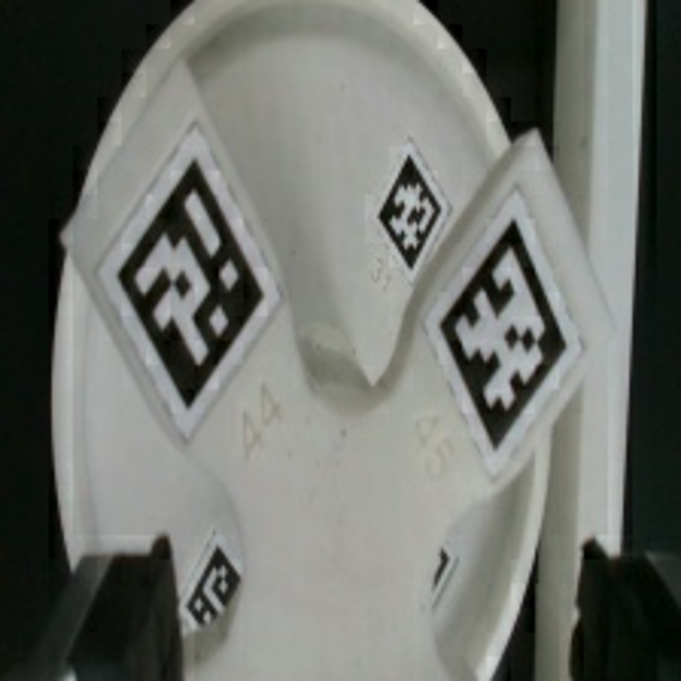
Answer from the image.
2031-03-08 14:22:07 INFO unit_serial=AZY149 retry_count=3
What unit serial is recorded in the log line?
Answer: AZY149
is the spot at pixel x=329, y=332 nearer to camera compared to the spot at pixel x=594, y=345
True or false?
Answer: false
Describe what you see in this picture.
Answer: A pale, rounded object with several black-and-white square markers and faint handwritten numbers sits against a dark background, with dark gripper fingers at the lower edges.
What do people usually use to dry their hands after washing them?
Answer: A towel
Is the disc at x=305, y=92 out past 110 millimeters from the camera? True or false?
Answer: true
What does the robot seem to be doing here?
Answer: The gripper seems to be positioned over a white object covered in square markers, perhaps to handle or locate it.
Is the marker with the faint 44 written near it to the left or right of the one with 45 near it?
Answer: Left
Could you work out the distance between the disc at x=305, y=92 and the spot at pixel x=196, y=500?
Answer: 106 millimeters
